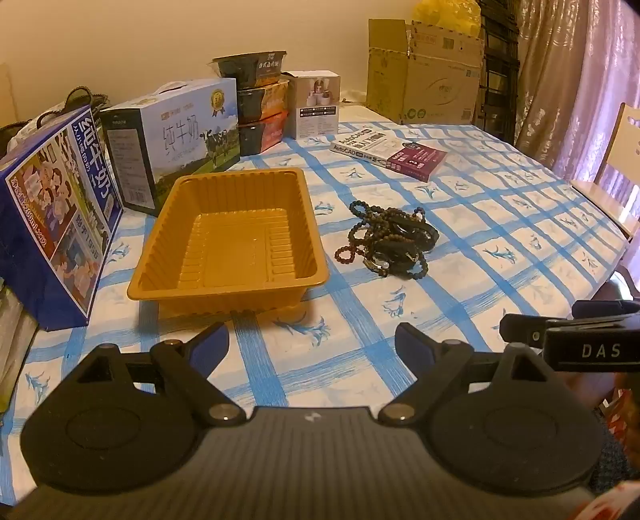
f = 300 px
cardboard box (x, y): column 423, row 67
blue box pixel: column 55, row 208
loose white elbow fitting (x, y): not in this picture
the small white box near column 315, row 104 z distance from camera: 28.6 inches
